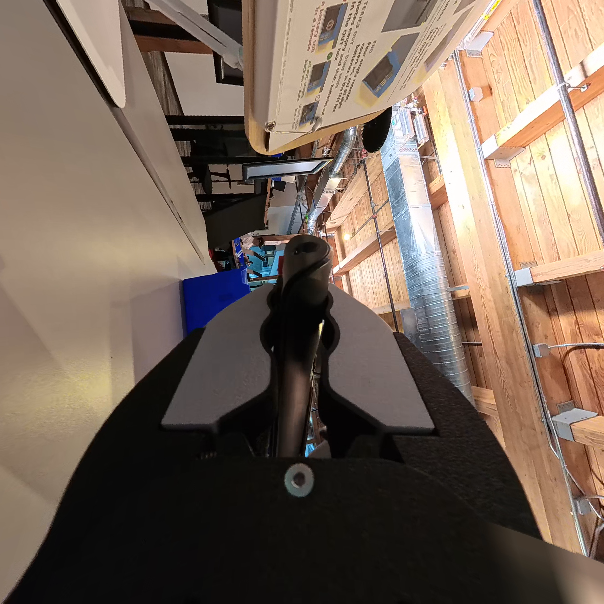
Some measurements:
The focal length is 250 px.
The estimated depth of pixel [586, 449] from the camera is 216 cm.
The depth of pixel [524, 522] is 5 cm.
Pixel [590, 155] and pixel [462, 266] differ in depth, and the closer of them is pixel [590, 155].
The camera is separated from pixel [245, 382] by 7 cm.
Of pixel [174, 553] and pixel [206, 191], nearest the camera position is pixel [174, 553].
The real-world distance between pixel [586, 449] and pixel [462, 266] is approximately 205 cm.
